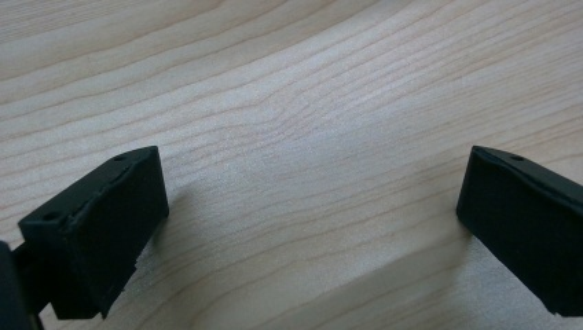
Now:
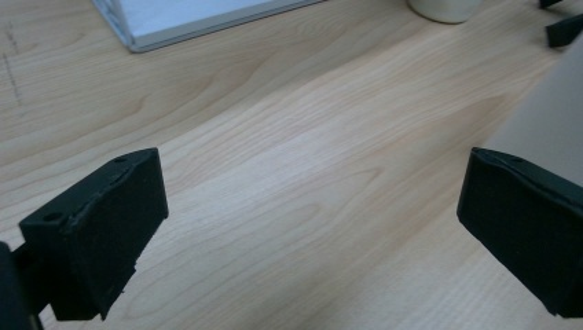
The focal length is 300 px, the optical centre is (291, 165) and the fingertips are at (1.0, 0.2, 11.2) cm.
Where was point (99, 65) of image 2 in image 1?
out of view
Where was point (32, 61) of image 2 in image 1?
out of view
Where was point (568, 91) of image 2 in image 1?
out of view
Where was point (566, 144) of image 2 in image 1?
out of view
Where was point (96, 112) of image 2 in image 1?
[162, 2]
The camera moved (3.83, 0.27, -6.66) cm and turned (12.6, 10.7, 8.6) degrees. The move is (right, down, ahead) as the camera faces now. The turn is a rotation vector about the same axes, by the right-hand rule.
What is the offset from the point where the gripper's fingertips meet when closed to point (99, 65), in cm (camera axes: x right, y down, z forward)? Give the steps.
In image 1: out of view, so can't triangulate
Estimated depth ≈ 21.9 cm
Right of the camera ≈ -14.2 cm
Down from the camera ≈ -7.4 cm
Offset = (right, down, depth) − fingertips = (-14.2, -7.4, 21.9) − (1.0, 0.2, 11.2) = (-15.2, -7.6, 10.7) cm
Would closing now pinch that exact spot? no
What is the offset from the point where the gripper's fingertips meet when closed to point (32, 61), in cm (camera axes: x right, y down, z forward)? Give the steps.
In image 1: out of view, so can't triangulate
Estimated depth ≈ 21.4 cm
Right of the camera ≈ -18.7 cm
Down from the camera ≈ -7.5 cm
Offset = (right, down, depth) − fingertips = (-18.7, -7.5, 21.4) − (1.0, 0.2, 11.2) = (-19.7, -7.7, 10.2) cm
Would closing now pinch that exact spot? no
